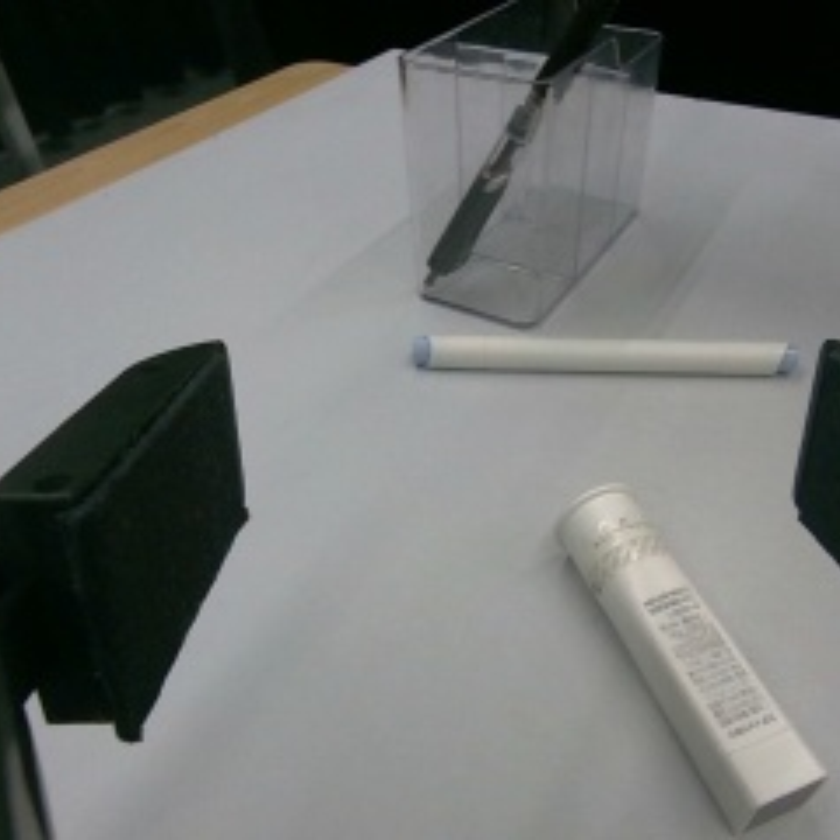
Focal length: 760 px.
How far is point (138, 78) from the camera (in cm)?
223.5
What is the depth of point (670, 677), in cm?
18.1
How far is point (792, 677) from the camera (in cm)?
19.8
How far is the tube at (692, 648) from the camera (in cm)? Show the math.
Physical size ≈ 2.5 cm
Opposite edges: (640, 680), (724, 630)
Size in the image = √((724 - 640)² + (680 - 630)²) = 98 px
Distance from the camera = focal length × physical size / size in the image = 760 × 2.5 / 98 = 19.4 cm
